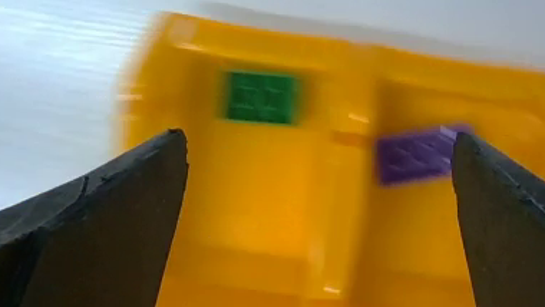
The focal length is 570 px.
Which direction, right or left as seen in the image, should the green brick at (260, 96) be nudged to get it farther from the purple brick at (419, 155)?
left
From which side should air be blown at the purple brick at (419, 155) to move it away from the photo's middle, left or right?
left
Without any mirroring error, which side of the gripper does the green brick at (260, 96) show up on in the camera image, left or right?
left
